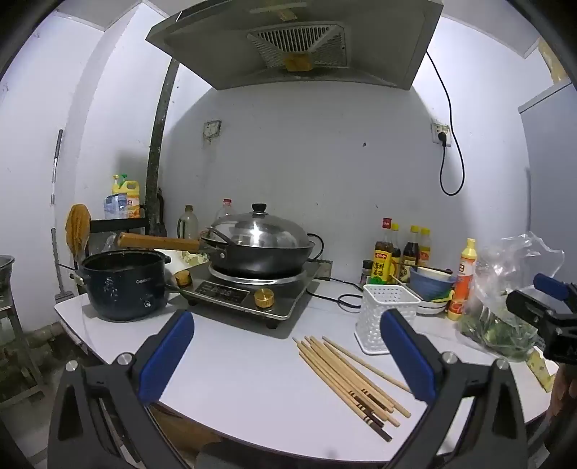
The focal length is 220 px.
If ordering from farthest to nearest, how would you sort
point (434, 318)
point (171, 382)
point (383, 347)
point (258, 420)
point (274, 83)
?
1. point (274, 83)
2. point (434, 318)
3. point (383, 347)
4. point (171, 382)
5. point (258, 420)

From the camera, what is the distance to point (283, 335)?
447 mm

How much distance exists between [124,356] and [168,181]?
1.18 meters

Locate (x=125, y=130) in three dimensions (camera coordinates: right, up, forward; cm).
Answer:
(-85.4, 61.8, 83.0)

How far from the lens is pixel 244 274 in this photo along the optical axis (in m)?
0.52

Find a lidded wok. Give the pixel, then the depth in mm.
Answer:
(258,242), 517 mm

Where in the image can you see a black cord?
[346,299]

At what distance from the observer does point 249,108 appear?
0.85m

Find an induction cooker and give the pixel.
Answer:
[252,292]

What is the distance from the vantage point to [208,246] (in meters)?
0.48

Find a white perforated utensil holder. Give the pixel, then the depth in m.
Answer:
[372, 318], 0.373 m

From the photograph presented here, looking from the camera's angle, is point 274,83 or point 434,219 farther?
point 274,83

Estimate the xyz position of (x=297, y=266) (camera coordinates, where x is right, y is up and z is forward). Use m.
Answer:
(0.031, -0.054, 0.576)

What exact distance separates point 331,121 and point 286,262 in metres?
0.62

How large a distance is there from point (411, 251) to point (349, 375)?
1.782 ft

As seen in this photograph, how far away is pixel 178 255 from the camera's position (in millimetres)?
697

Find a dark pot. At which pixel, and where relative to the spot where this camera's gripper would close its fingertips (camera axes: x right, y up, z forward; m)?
(124, 285), offset (-0.342, -0.049, 0.245)

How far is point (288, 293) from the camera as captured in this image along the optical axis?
0.48 metres

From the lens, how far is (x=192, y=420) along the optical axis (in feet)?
0.67

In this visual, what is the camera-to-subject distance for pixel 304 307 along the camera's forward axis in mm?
598

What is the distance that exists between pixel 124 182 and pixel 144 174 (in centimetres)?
20.0

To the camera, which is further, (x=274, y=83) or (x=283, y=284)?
(x=274, y=83)
